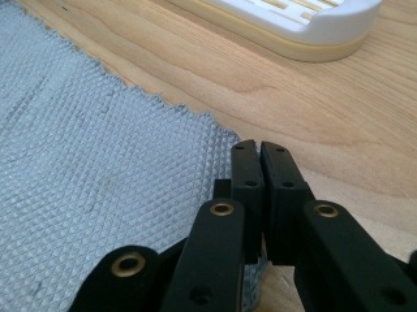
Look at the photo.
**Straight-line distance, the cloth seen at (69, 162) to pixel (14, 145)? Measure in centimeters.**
3 centimeters.

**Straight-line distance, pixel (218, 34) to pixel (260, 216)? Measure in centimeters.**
12 centimeters.

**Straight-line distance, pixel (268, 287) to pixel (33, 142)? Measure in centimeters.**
12 centimeters.

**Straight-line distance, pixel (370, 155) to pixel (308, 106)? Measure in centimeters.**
4 centimeters.

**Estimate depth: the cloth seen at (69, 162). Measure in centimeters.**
12 centimeters.

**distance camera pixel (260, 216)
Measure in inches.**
3 inches.

